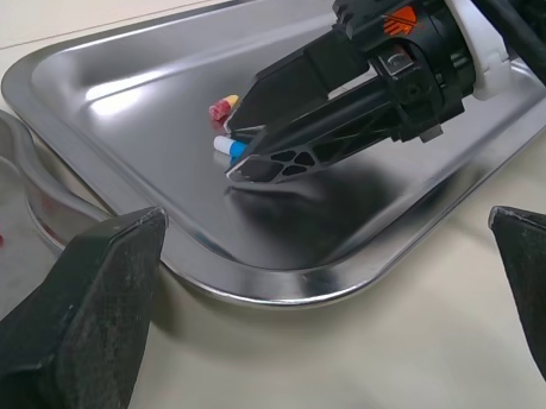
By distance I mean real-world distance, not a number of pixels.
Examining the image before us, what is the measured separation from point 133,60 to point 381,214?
0.170 m

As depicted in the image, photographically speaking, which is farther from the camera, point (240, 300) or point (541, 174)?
point (541, 174)

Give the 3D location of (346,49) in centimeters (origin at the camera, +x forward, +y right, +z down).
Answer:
(17.3, 2.8, -5.8)

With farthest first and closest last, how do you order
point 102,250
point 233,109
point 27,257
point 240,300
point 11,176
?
point 233,109 > point 11,176 > point 27,257 > point 240,300 > point 102,250

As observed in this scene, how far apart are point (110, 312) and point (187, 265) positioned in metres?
0.068

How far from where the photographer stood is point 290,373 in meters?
0.141

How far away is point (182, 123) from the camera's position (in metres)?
0.241

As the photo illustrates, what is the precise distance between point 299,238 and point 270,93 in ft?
0.209

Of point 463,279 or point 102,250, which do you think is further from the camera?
point 463,279

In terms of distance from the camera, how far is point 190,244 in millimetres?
149

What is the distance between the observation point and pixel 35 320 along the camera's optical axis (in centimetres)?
6.3

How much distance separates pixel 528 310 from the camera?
0.285 feet

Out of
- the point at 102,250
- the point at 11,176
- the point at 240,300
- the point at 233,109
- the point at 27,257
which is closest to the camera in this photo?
the point at 102,250

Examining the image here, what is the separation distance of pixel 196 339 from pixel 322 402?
0.042 meters

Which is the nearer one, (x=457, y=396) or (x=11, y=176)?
(x=457, y=396)

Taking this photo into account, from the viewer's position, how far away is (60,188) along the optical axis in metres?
0.162

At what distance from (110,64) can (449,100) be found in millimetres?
187

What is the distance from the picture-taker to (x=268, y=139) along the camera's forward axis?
0.177 meters

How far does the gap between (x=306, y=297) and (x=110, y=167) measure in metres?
0.093

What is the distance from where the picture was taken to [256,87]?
20.2 centimetres

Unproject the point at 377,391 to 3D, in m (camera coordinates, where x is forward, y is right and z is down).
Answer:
(0.139, 0.031, 0.054)

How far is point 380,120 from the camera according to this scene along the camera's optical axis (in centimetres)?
16.4

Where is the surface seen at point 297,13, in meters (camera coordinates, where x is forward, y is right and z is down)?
(0.346, 0.019, -0.144)
